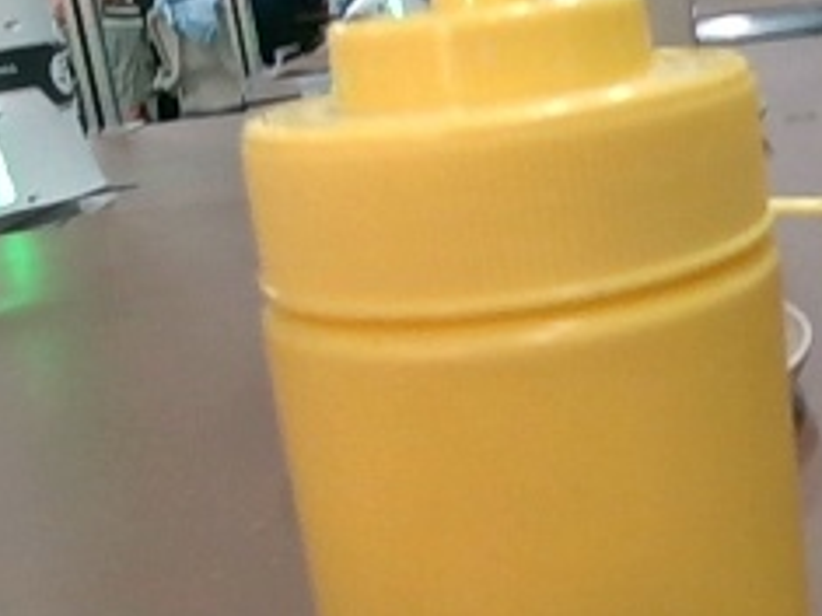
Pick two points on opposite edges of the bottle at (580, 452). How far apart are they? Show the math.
Real span: about 5.8 cm
Edges: (291, 485), (792, 428)
Span in the image = sqrt((792 - 291)^2 + (485 - 428)^2) = 504 px
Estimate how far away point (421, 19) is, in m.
0.137
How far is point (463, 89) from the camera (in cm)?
13.6
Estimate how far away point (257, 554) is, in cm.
43.9
